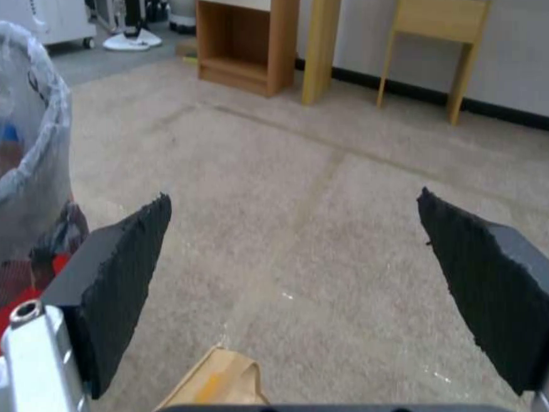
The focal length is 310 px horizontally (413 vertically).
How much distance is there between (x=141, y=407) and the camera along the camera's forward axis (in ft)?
1.370

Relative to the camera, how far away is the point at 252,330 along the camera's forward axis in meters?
0.519

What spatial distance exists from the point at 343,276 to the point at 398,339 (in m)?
0.141

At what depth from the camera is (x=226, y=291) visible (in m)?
0.576

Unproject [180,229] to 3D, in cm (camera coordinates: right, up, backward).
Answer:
(-21.4, -4.1, -69.2)

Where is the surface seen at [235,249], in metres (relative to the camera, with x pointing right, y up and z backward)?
(-0.085, -0.070, -0.660)

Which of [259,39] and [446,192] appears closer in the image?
[446,192]

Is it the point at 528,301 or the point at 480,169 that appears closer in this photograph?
the point at 528,301

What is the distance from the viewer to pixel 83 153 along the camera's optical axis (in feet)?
2.950

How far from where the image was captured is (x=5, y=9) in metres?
1.532

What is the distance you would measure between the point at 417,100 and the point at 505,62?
1.218ft

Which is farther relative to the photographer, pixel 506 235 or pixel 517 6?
pixel 517 6

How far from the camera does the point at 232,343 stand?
0.499 metres

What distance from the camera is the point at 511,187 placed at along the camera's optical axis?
965 mm

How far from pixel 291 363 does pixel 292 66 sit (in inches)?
51.33

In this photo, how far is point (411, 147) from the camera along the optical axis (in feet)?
3.683

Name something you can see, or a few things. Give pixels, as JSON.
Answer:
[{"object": "lined bin", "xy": [27, 169]}]

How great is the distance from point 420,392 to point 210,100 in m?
1.117
